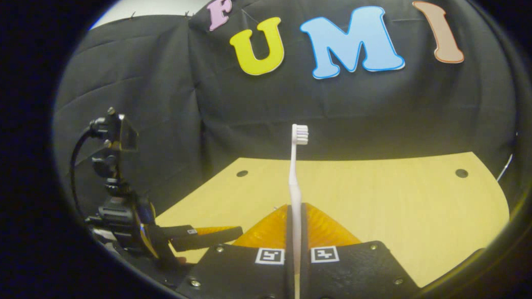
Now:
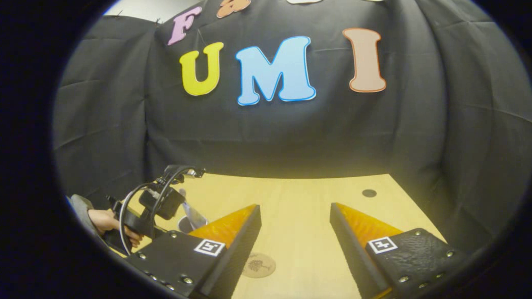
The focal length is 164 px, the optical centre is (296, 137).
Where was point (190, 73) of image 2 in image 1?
[246, 52]
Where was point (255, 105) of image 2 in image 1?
[336, 78]
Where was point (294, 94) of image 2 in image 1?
[380, 64]
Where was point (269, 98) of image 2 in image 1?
[351, 68]
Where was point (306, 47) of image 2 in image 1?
[382, 16]
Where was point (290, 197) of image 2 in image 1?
[389, 180]
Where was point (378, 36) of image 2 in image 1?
[442, 10]
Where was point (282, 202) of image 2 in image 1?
[383, 187]
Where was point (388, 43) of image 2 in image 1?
[452, 17]
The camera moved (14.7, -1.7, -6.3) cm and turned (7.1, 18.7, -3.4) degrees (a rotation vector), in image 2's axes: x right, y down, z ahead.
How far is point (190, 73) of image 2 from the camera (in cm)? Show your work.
In image 1: (246, 52)
Lens distortion: too large to triangulate
Depth ≈ 70.0 cm
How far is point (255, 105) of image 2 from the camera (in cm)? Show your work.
In image 1: (336, 78)
Lens distortion: too large to triangulate
Depth ≈ 67.5 cm
